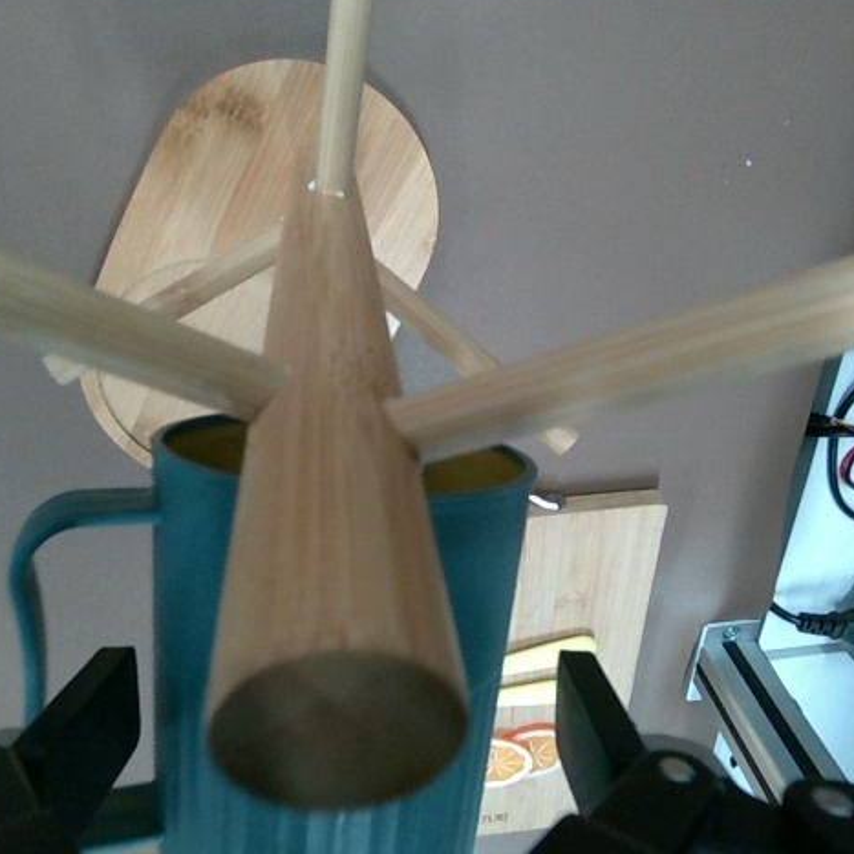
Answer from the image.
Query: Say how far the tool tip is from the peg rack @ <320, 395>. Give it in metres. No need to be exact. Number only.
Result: 0.10
